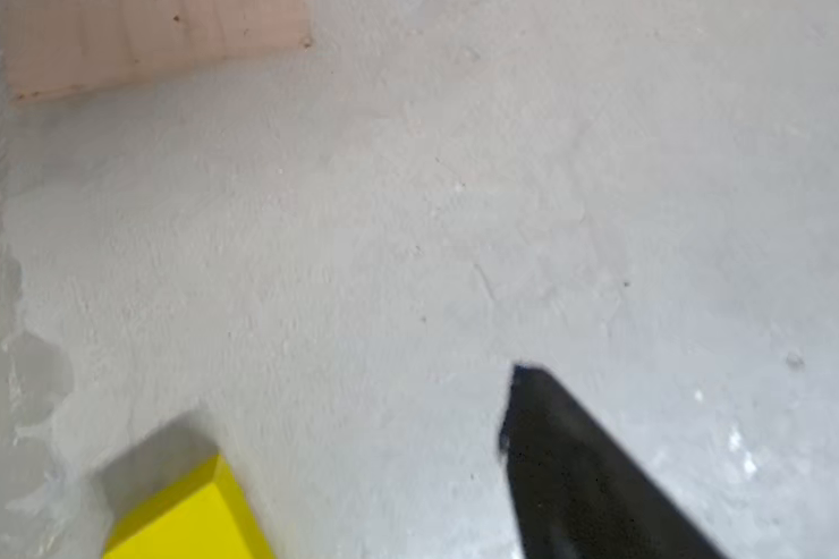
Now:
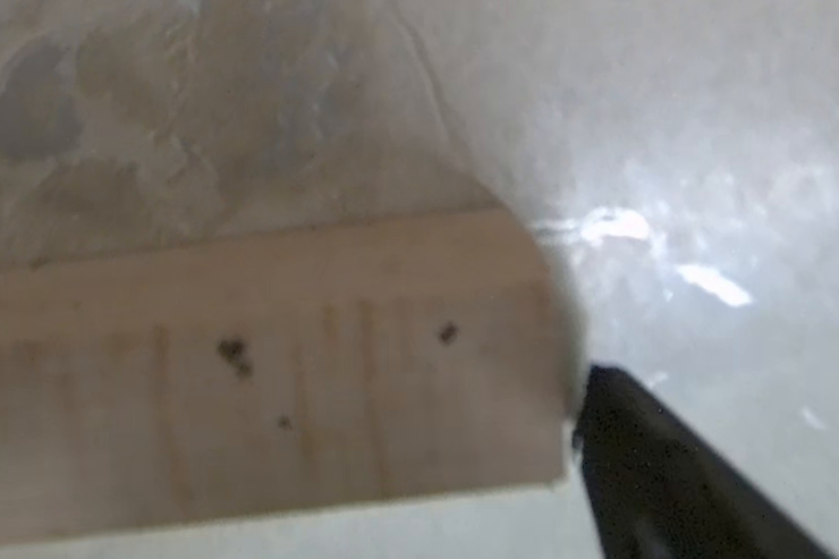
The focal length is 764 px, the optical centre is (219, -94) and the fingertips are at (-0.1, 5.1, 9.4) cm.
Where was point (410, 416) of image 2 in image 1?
[233, 11]
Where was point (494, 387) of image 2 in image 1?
out of view
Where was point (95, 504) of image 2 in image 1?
[92, 68]
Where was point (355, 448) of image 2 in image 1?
[209, 29]
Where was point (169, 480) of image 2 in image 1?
[125, 53]
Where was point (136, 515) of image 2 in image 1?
[111, 73]
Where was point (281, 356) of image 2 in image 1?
out of view
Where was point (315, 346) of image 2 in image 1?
out of view
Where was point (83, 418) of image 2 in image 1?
[86, 25]
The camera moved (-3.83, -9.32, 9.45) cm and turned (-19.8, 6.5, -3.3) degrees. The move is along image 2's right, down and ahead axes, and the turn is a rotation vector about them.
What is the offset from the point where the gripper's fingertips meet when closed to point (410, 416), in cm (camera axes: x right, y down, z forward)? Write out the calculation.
In image 1: (233, 11)
Lens distortion: small
Without the rotation = (233, 11) rotated by (19.8, -6.5, 3.3) degrees = (146, -258)
Disparity in y = -258 - 416 = -674 px
Pixels from centre = -258 - (-94) = -164 px
Depth = (focal length × move down - pixels from centre × move ahead) / disparity = (764 × (-9.32) - (-164) × 9.45) / (-674) = (-7120.48 - (-1549.8)) / (-674) = -5570.68 / (-674) = 8.3 cm
Right of the camera ≈ 2.1 cm
Down from the camera ≈ 5.2 cm
Offset = (right, down, depth) - fingertips = (2.1, 5.2, 8.3) - (-0.1, 5.1, 9.4) = (2.2, 0.1, -1.1) cm
Between the fingers? maybe
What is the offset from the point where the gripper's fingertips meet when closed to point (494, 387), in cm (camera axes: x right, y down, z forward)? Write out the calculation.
In image 1: out of view, so can't triangulate
Depth ≈ 8.6 cm
Right of the camera ≈ 3.1 cm
Down from the camera ≈ 5.1 cm
Offset = (right, down, depth) - fingertips = (3.1, 5.1, 8.6) - (-0.1, 5.1, 9.4) = (3.2, 0.0, -0.8) cm
Between the fingers? maybe
